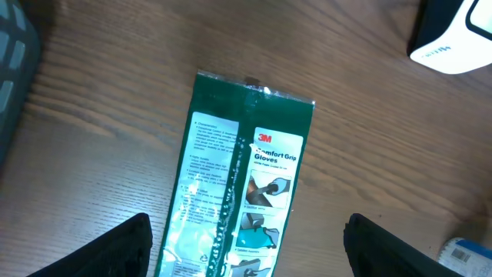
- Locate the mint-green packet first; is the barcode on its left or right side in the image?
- Right.
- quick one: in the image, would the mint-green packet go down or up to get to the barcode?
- Down.
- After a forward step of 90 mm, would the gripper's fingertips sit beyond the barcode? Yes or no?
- No.
